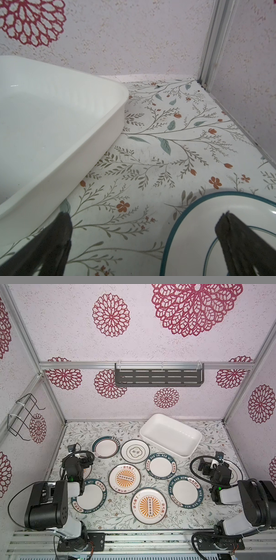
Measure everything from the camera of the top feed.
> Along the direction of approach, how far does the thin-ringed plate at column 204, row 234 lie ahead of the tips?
Roughly 4.3 centimeters.
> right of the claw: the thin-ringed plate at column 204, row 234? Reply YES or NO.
YES.
